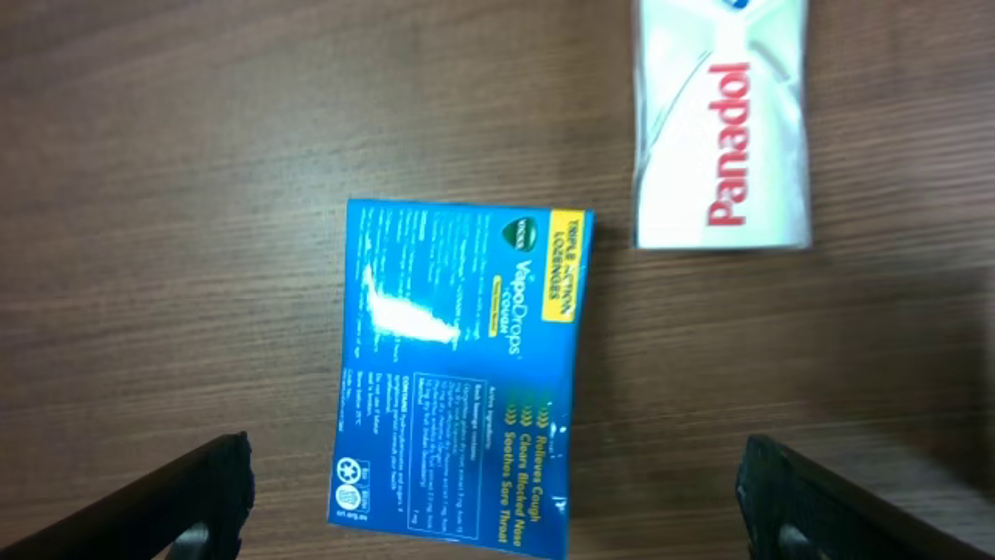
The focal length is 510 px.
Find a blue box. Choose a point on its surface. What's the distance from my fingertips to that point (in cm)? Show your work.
Where the fingertips would meet: pixel (493, 460), depth ≈ 9.5 cm
Blue box: pixel (468, 273), depth ≈ 15.6 cm
Ahead = object depth - fingertip depth = 15.6 - 9.5 = 6.1 cm
Right of the fingertips ≈ -0.8 cm
Down from the fingertips ≈ -3.6 cm
Total distance = sqrt(ahead^2 + right^2 + down^2) = sqrt(6.1^2 + (-0.8)^2 + (-3.6)^2) = 7.1 cm
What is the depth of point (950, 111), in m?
0.163
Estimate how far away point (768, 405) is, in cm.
17.4
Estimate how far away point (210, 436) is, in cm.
20.8
